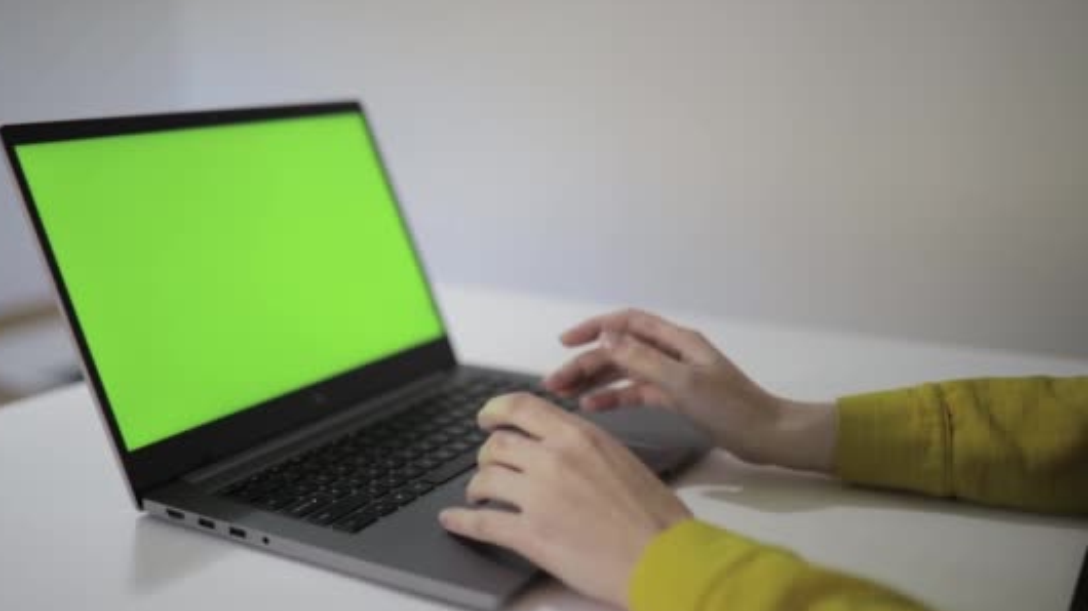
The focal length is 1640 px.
How far is pixel x=89, y=550 from me, looking through this camera, in centimetres? Round it. Answer: approximately 89 cm
Which lies at the greater depth: the green laptop screen or pixel x=294, y=511? Answer: the green laptop screen
distance from camera to the laptop keyboard, in centimetres? Round it. Answer: approximately 98 cm
how far between pixel x=89, y=550 and the laptop @ x=276, y=337
[centimetres] Round it. Answer: approximately 22 cm
Find the real distance, not the image one, between pixel x=294, y=511 and the laptop keyboard @ x=382, y=460. [centimetres] Round it. Answer: approximately 9 cm
In this picture, how far from the camera is the laptop, in centimetres? Round it. Answer: approximately 105 cm
How far is pixel x=799, y=421 from where the picture was taken, in centimetres? Round it. Answer: approximately 98 cm
I'm checking: pixel x=746, y=423 further than 240 cm from the camera? Reply YES or NO. Answer: NO
